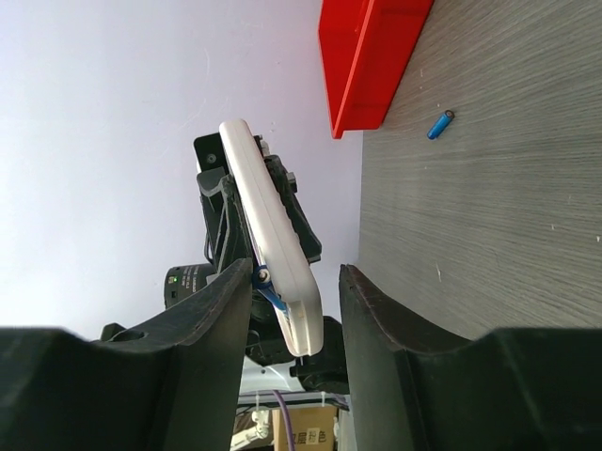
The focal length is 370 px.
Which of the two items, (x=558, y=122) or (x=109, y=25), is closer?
(x=558, y=122)

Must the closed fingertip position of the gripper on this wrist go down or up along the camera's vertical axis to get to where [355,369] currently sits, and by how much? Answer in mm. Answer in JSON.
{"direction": "down", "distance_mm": 22}

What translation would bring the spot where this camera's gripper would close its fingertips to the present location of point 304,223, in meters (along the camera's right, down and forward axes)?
(0.004, -0.019, 0.064)

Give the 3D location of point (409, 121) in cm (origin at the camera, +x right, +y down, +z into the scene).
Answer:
(14.1, -13.7, 48.5)

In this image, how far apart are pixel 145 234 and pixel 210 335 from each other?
71.2 cm

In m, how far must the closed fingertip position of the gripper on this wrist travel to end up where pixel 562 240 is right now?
0.201

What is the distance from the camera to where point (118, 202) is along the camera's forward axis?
713 mm

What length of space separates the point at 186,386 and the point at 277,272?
7.8cm

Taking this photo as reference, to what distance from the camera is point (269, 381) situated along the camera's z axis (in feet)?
1.499

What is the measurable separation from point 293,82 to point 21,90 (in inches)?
19.55

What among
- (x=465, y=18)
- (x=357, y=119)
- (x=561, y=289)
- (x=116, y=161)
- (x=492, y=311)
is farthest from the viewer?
(x=116, y=161)

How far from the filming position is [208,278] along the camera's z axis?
1.057ft

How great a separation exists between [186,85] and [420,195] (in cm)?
49.5

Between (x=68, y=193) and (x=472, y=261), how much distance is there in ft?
2.329

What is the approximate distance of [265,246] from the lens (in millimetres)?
149

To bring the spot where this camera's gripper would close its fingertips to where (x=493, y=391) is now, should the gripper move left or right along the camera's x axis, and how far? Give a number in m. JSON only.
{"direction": "right", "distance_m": 0.022}

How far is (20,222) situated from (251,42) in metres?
0.560

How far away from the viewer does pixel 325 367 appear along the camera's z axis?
44.2 centimetres

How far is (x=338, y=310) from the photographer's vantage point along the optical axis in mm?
805

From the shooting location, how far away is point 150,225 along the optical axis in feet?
2.386

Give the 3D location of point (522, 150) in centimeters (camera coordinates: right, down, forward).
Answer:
(16.9, -5.7, 28.1)

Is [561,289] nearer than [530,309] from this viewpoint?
Yes

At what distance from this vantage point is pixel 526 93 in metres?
0.276

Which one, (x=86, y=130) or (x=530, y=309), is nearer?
(x=530, y=309)

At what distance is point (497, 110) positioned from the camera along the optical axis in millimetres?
310

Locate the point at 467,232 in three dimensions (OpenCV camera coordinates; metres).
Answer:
(0.159, 0.007, 0.355)

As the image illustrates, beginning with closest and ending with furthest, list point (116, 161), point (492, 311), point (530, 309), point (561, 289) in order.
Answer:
1. point (561, 289)
2. point (530, 309)
3. point (492, 311)
4. point (116, 161)
